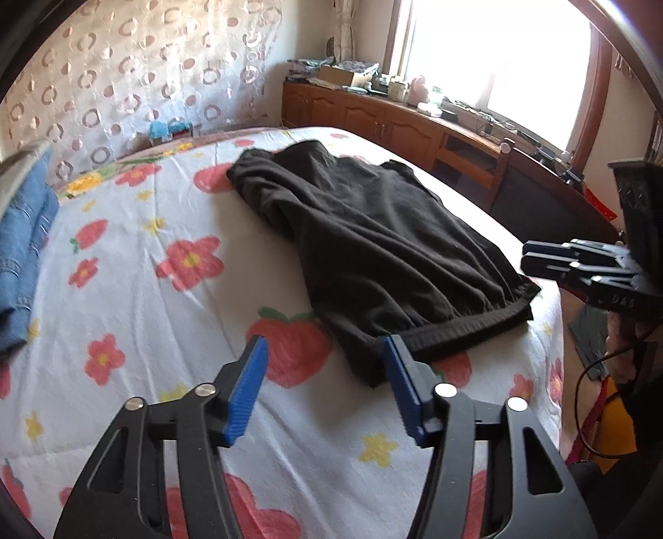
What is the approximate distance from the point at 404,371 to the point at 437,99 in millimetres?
1722

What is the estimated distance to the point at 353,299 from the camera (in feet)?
0.490

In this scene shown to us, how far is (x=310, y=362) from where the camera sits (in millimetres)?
133

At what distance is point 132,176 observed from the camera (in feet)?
0.786

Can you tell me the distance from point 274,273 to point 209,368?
0.251 ft

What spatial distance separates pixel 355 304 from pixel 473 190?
4.549 ft

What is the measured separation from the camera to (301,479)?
91 millimetres

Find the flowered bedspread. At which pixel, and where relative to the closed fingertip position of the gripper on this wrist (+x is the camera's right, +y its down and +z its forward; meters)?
(145, 290), offset (-0.122, -0.028, 0.013)

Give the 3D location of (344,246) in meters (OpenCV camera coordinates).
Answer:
(0.011, -0.021, 0.156)

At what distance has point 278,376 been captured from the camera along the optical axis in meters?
0.125

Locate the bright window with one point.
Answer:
[497,54]

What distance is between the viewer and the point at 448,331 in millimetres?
141

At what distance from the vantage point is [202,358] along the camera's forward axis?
12.3 centimetres

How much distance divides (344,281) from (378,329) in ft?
0.113

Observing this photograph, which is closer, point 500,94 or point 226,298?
point 226,298

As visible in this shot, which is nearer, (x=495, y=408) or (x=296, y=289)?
(x=495, y=408)

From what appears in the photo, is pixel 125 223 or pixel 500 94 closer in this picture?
pixel 125 223

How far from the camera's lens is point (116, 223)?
18.2cm

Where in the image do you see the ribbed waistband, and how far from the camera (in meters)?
(477, 328), 0.146 meters

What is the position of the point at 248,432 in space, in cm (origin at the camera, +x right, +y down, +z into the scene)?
(-3.7, 7.2, 10.2)
